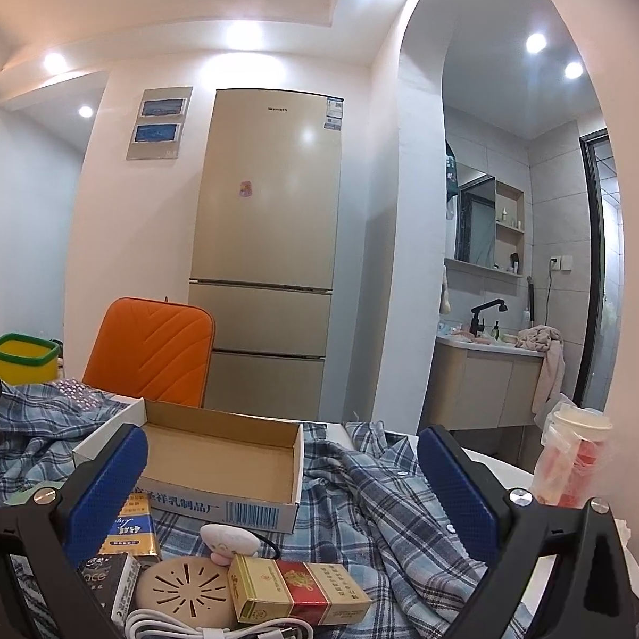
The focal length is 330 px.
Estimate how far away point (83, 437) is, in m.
0.380
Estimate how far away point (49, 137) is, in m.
2.203
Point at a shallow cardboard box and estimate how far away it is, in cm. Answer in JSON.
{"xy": [213, 466], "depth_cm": 37.2}
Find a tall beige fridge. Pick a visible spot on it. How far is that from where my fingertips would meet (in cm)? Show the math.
Where the fingertips would meet: at (285, 422), depth: about 12.9 cm
Tall beige fridge: at (270, 185), depth: about 110.4 cm
Forward = object depth - fingertip depth = 110.4 - 12.9 = 97.5 cm
Right of the fingertips: about -4.7 cm
Down from the fingertips: about -56.8 cm
Straight-line distance = sqrt(forward^2 + right^2 + down^2) = sqrt(97.5^2 + (-4.7)^2 + (-56.8)^2) = 112.9 cm
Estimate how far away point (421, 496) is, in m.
0.304
